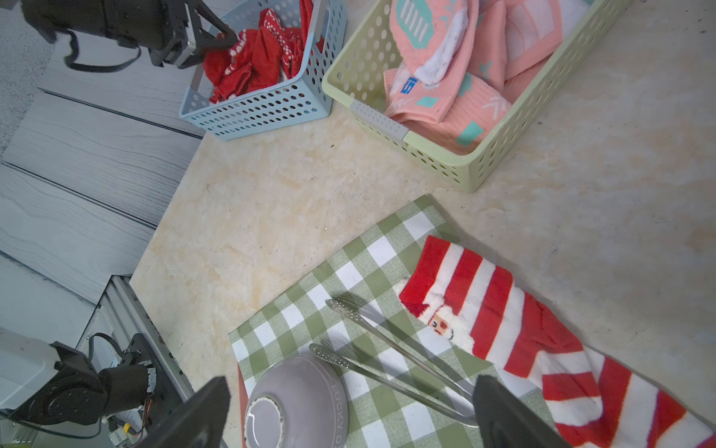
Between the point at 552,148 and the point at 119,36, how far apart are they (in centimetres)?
49.9

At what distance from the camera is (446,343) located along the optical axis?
9.21 inches

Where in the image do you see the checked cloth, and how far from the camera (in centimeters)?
(310, 310), 31.4 centimeters

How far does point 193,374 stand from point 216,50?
459 mm

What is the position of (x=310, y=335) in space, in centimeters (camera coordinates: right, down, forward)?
(-5.2, 11.1, 30.9)

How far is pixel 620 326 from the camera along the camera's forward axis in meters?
0.192

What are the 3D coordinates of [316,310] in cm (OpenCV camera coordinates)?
(-4.5, 8.3, 31.1)

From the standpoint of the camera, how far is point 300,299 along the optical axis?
0.313 meters

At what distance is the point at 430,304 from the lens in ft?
0.783

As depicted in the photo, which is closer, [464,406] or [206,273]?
[464,406]

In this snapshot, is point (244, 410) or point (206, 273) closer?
point (244, 410)

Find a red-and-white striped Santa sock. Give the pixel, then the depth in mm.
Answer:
[484, 307], 216 mm

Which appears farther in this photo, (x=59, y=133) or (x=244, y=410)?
(x=59, y=133)

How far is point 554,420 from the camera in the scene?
18.3 centimetres

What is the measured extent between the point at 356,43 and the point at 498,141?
0.201 m

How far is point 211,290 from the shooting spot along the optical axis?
1.394 feet

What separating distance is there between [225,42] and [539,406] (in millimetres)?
536

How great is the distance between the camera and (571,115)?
242mm

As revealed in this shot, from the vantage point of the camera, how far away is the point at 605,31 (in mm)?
235
